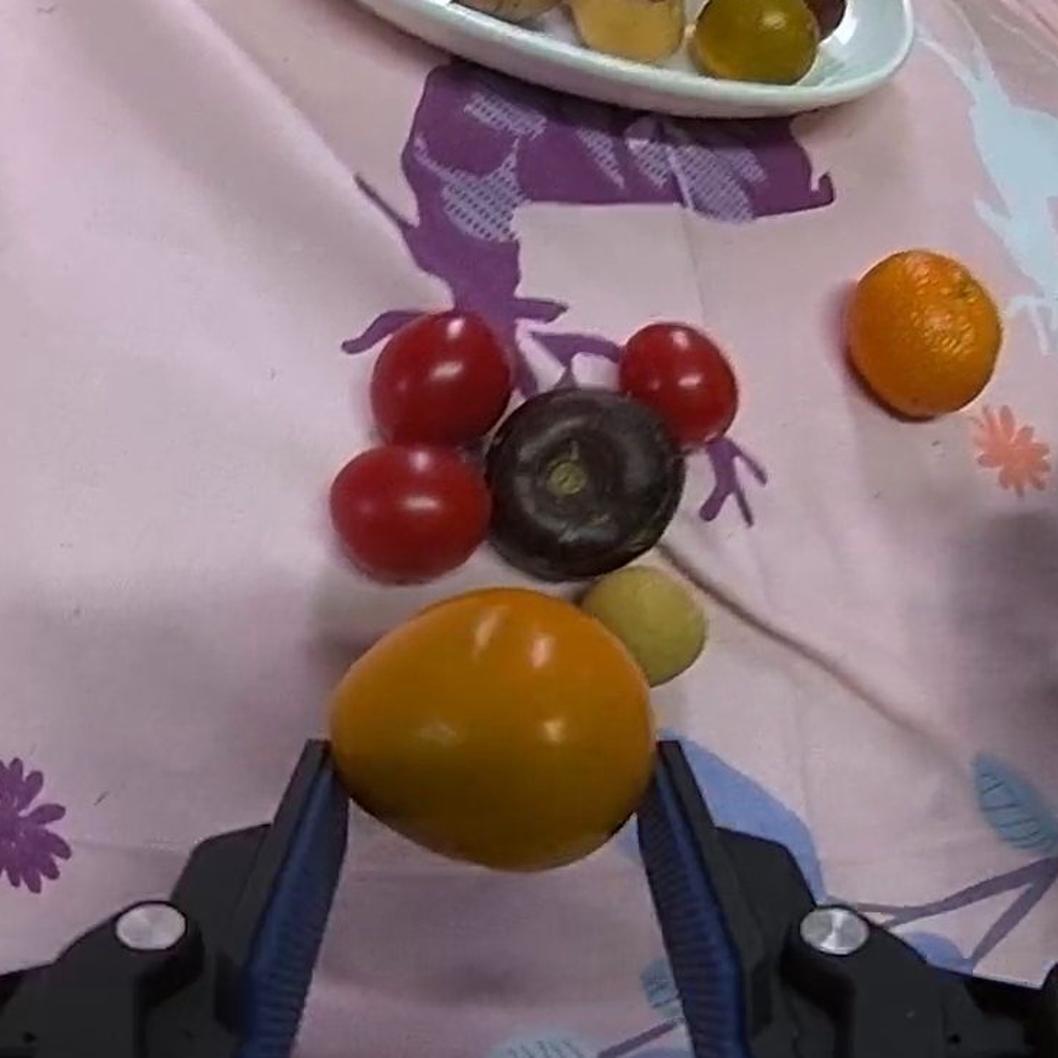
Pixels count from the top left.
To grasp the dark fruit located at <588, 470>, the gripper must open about 41 mm.
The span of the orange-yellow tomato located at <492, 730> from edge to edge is 39 mm.
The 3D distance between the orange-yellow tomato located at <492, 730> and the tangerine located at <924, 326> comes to 177 mm.
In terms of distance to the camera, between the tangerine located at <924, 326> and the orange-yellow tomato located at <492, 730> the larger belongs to the tangerine.
